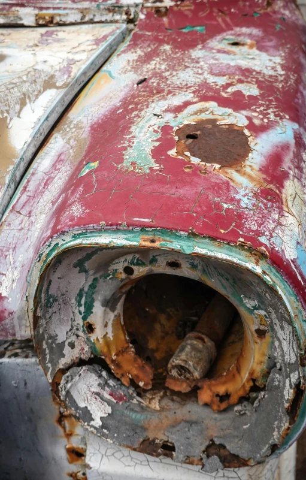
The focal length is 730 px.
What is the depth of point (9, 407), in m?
1.023
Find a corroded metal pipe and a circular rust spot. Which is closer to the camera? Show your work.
Corroded metal pipe: pixel (202, 341), depth ≈ 104.2 cm
Circular rust spot: pixel (213, 142), depth ≈ 90.6 cm
Comparison: 90.6 < 104.2
Closer: circular rust spot
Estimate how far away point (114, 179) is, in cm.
86.1
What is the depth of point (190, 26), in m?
1.229
